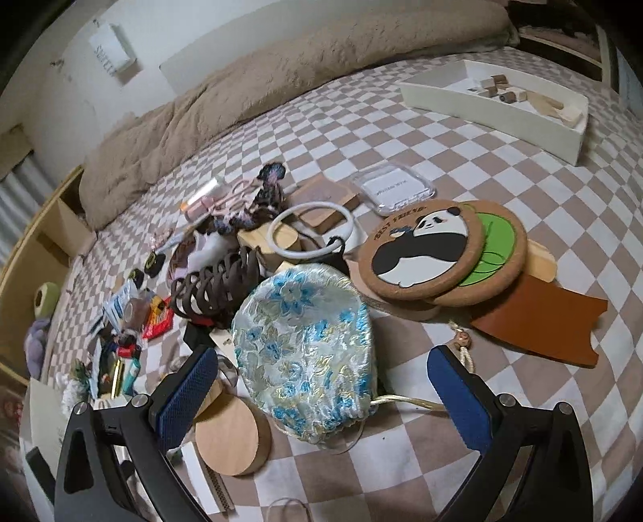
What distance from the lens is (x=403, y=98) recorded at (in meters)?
0.341

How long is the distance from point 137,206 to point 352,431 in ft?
2.860

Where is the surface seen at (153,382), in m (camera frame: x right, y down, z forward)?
(-0.202, 0.126, 0.224)

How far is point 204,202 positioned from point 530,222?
0.415 m

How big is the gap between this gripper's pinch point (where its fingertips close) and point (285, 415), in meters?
0.052

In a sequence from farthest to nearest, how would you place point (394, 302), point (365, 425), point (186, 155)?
point (186, 155), point (394, 302), point (365, 425)

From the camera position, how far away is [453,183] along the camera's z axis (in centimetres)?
22.4

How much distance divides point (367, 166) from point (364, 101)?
0.260 m

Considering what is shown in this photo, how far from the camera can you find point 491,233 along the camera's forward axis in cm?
13.6

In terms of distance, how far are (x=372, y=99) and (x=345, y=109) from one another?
0.206 ft

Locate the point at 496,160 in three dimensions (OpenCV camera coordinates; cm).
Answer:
(20.3, -13.8, 21.7)

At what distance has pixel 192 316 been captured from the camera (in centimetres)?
19.3

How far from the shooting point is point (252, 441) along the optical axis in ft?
0.455

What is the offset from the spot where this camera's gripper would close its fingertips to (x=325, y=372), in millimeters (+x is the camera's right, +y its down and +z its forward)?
(0, 17, 3)

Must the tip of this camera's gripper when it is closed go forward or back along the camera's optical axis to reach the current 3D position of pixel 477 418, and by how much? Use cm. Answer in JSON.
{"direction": "back", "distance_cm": 6.8}

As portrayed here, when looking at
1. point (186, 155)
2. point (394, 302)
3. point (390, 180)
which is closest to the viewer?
point (394, 302)

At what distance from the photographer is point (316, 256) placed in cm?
20.3

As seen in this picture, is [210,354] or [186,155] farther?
[186,155]

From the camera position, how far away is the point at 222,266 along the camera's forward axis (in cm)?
20.5

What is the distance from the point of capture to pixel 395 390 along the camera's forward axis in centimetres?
14.3

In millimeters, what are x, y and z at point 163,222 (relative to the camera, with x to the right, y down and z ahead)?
(-345, -116, 446)

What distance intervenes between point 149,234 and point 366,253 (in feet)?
1.660

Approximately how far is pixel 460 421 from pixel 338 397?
64 millimetres

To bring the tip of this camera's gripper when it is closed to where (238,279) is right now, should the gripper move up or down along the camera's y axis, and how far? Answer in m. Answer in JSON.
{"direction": "up", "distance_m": 0.034}

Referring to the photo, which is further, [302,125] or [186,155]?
[186,155]

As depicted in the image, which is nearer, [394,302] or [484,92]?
[394,302]

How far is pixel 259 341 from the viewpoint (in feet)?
0.497
